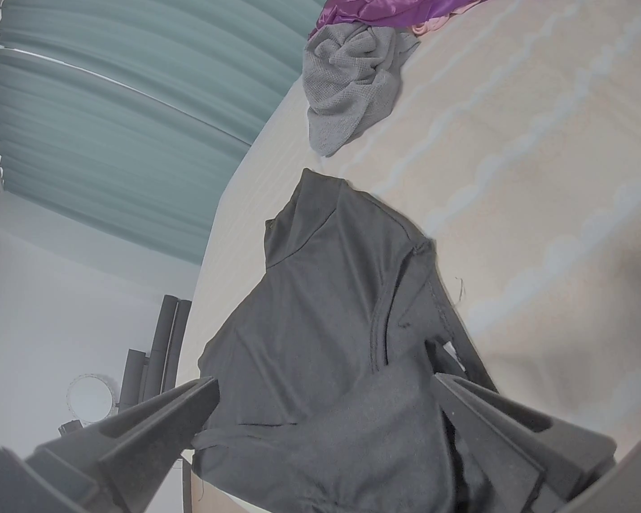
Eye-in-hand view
pixel [150, 256] depth (from camera): 2.17 metres
pixel [265, 189] depth (from camera): 0.58 metres
pixel [164, 121] depth (from camera): 1.29 metres
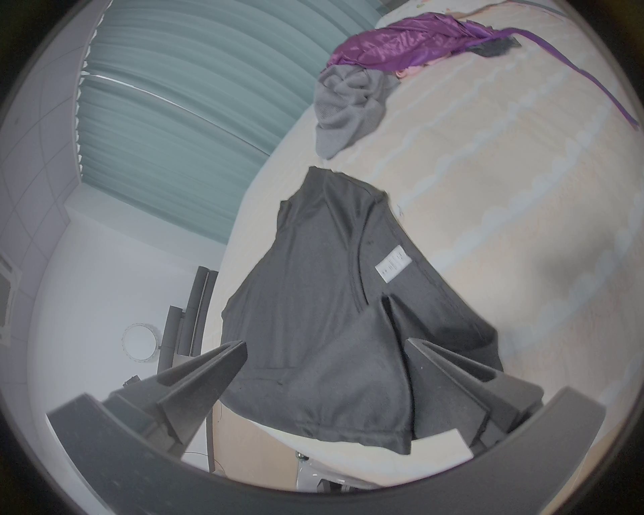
pixel [271, 104] depth (from camera): 1.08 metres
pixel [197, 200] depth (from camera): 1.78 metres
pixel [328, 110] depth (from camera): 0.26 metres
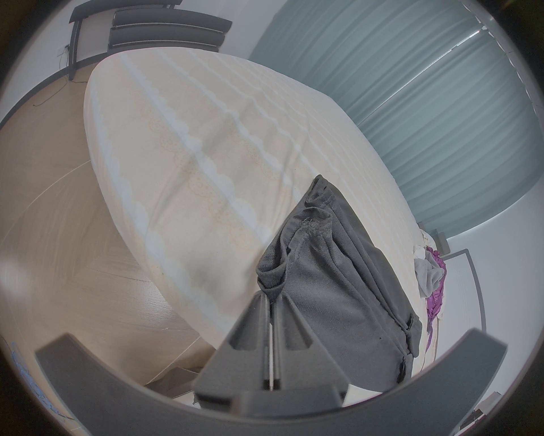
pixel [283, 241] depth (from camera): 0.13 metres
pixel [252, 126] depth (from camera): 0.19 metres
pixel [208, 244] depth (from camera): 0.11 metres
